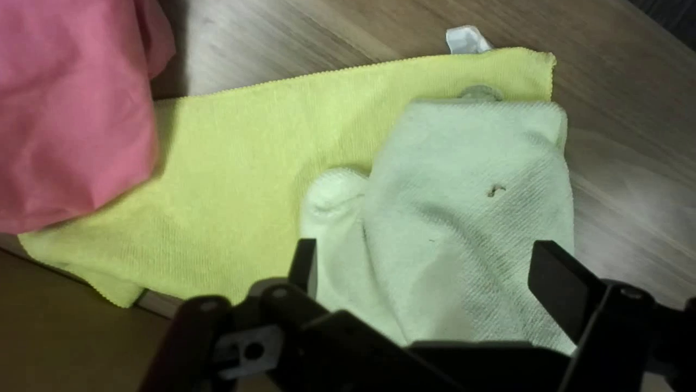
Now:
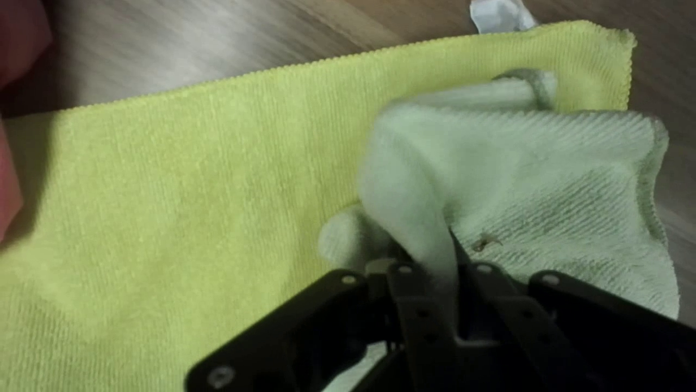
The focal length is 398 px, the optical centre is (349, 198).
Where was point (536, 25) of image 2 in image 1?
[488, 49]
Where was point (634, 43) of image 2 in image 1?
[554, 63]
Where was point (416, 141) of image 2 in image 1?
[403, 125]
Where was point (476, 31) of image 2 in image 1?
[449, 50]
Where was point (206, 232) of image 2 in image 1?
[268, 178]
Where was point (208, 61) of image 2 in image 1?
[272, 67]
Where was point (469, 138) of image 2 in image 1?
[435, 124]
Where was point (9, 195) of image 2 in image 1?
[154, 149]
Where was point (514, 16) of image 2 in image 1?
[476, 41]
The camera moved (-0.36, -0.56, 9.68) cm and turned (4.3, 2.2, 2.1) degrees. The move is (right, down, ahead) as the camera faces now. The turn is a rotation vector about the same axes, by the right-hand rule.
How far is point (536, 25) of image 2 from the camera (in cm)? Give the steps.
Match in image 1: (488, 49)
Lens distortion: small
With the camera's turn undone = (488, 49) rotated by (-4.3, -2.2, -2.1) degrees = (463, 79)
Disparity in x = 463 - 536 = -73 px
Pixels from centre = 463 - 349 = 114 px
Depth = (focal length * move right - pixels from centre * move ahead) / disparity = (398 * (-0.36) - 114 * 9.68) / (-73) = (-143.28 - 1103.52) / (-73) = -1246.8 / (-73) = 17.1 cm
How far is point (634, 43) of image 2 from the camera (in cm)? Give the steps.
Match in image 1: (554, 63)
Lens distortion: small
With the camera's turn undone = (554, 63) rotated by (-4.3, -2.2, -2.1) degrees = (526, 91)
Disparity in x = 526 - 634 = -108 px
Pixels from centre = 526 - 349 = 177 px
Depth = (focal length * move right - pixels from centre * move ahead) / disparity = (398 * (-0.36) - 177 * 9.68) / (-108) = (-143.28 - 1713.36) / (-108) = -1856.64 / (-108) = 17.2 cm
